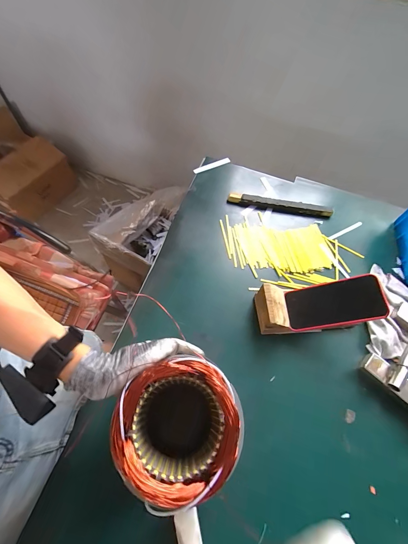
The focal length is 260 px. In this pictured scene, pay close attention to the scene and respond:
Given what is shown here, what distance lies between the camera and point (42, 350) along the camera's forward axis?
0.293m

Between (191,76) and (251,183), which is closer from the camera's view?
(251,183)

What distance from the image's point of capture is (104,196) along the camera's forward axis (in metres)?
1.502

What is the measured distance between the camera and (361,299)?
1.478 feet

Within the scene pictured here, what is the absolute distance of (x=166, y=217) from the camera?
1224 millimetres

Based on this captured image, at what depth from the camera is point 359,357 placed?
0.511 meters

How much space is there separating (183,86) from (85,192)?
769 millimetres

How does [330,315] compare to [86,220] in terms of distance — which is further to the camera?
[86,220]

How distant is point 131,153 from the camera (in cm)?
145.8

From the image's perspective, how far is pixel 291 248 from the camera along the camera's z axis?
0.605m

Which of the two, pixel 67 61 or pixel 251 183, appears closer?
pixel 251 183

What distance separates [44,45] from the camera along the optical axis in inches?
48.99

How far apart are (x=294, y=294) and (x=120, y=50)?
4.341 ft

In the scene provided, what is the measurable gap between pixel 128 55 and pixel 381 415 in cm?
154.1

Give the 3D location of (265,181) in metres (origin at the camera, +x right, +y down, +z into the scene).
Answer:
(0.169, -0.248, 0.714)

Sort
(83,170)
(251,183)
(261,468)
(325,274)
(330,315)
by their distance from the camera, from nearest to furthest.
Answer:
(261,468), (330,315), (325,274), (251,183), (83,170)

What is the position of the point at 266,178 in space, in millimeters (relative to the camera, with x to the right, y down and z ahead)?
(173, -257, 716)

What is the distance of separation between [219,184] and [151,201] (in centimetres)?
42.3

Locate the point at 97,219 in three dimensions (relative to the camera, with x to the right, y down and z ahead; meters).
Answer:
(-0.593, -0.293, 1.449)

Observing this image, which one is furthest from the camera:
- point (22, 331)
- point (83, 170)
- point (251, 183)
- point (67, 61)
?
point (83, 170)

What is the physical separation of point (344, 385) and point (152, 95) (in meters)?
1.410

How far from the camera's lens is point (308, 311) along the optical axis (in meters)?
0.489

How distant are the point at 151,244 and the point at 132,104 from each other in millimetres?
728
